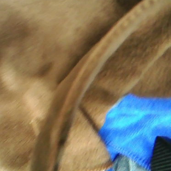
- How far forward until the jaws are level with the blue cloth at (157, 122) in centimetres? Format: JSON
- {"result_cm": 4.9}
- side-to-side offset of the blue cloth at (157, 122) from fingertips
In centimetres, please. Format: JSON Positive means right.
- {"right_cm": 7.0}
